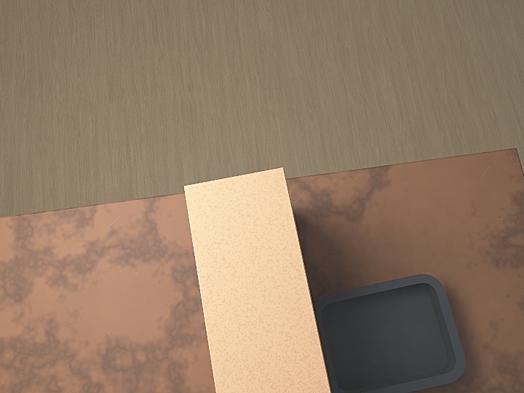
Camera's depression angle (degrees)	76
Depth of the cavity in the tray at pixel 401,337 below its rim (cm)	2
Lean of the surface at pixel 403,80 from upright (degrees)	90
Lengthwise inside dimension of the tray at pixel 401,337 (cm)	12
